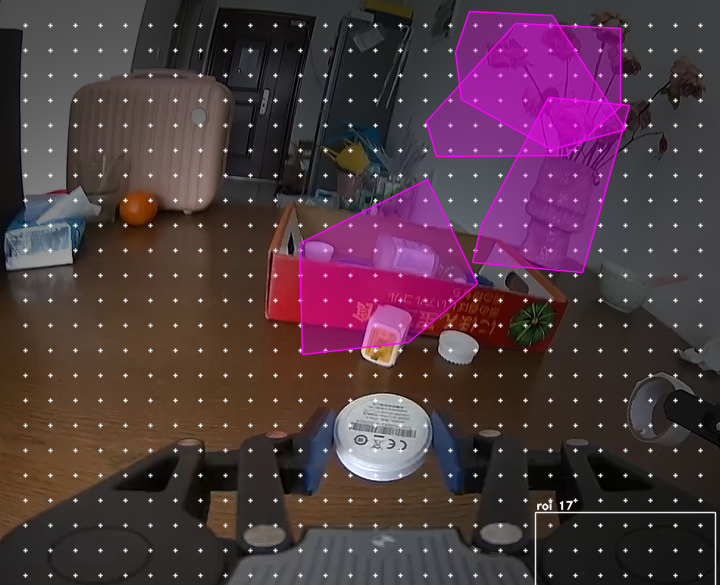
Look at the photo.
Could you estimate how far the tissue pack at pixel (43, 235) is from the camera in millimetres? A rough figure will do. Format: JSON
{"result_mm": 387}

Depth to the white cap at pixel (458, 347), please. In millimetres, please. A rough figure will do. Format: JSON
{"result_mm": 387}

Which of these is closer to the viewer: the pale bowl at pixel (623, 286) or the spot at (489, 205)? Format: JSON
{"result": "pale bowl at pixel (623, 286)"}

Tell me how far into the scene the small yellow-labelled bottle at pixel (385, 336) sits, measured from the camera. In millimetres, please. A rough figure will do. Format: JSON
{"result_mm": 354}

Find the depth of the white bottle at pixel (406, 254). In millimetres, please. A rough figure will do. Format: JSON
{"result_mm": 547}

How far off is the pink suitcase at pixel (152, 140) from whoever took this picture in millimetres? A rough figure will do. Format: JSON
{"result_mm": 586}

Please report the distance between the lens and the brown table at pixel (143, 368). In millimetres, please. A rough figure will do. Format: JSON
{"result_mm": 293}

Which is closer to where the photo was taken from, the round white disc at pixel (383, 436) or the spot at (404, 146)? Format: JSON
{"result": "round white disc at pixel (383, 436)"}

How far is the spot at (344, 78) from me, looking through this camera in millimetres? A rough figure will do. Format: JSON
{"result_mm": 2884}

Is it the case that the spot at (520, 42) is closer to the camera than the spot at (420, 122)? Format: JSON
{"result": true}

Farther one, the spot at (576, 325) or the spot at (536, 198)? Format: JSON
{"result": "spot at (536, 198)"}

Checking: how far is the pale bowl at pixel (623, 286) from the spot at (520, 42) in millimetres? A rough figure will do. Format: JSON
{"result_mm": 1196}

